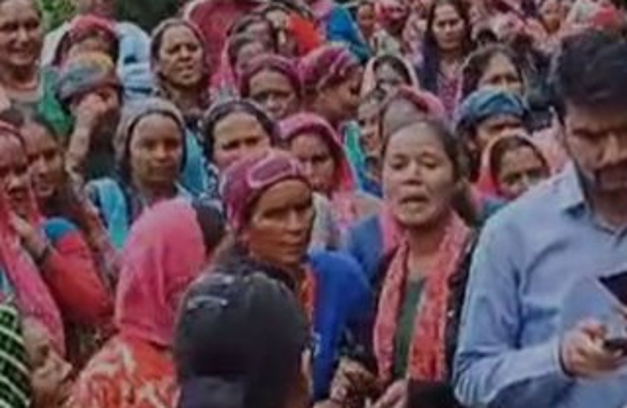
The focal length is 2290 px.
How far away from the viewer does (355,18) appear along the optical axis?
13048 mm

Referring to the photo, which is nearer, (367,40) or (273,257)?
(273,257)

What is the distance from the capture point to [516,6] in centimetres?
1413

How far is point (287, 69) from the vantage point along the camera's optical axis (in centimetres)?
823

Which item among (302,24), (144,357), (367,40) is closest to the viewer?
(144,357)

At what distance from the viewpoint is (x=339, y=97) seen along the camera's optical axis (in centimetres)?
836

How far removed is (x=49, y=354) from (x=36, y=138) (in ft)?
6.14

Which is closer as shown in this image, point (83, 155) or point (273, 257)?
point (273, 257)

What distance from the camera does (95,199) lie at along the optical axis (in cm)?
669

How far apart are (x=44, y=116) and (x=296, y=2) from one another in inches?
176

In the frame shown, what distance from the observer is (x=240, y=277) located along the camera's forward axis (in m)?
3.40

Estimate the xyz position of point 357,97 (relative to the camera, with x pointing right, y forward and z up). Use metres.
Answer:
(0.16, 8.41, 0.39)

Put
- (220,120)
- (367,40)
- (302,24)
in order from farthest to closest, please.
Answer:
(367,40), (302,24), (220,120)

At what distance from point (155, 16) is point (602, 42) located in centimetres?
2087

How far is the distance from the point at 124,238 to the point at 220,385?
10.5ft

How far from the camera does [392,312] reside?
555 cm

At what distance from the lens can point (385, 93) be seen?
831 centimetres

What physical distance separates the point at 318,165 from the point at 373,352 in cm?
132

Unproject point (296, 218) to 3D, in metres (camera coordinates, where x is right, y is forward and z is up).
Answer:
(-0.04, 5.23, -0.03)

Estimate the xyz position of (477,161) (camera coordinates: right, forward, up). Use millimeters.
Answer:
(484, 6757, 125)

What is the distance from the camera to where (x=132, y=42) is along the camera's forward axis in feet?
31.3

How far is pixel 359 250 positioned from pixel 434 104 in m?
1.06

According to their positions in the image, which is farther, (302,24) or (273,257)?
(302,24)
